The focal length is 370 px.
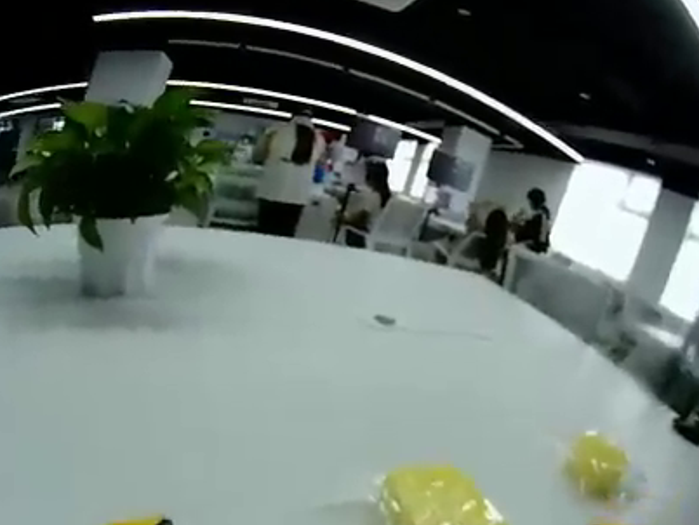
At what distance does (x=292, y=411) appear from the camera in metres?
0.34

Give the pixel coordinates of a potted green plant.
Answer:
(120,179)

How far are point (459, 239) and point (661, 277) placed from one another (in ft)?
9.33

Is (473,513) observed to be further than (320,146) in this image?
No

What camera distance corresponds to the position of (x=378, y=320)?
2.096ft

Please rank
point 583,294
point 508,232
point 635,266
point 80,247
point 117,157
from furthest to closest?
1. point 635,266
2. point 508,232
3. point 583,294
4. point 80,247
5. point 117,157

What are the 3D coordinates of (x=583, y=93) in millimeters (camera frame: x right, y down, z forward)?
(2425, -2070, 3166)

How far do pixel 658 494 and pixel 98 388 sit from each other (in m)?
0.70

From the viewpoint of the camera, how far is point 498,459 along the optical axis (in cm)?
32.9

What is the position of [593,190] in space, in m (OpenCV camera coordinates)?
(3.539, -1.309, 4.580)

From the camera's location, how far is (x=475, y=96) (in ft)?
13.23

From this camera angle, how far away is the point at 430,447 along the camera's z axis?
0.33 metres

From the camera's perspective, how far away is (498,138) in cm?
610.5

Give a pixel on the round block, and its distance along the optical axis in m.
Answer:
(599, 463), 0.292 m

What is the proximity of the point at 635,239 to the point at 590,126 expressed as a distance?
1.62 m

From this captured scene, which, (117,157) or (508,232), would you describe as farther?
(508,232)

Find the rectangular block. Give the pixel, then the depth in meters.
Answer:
(442, 522), 0.192 meters

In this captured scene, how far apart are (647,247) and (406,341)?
488.2 cm

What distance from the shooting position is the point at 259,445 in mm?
284

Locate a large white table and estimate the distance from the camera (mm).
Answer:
(68, 405), 256 mm

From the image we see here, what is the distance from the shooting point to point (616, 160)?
4.20 metres
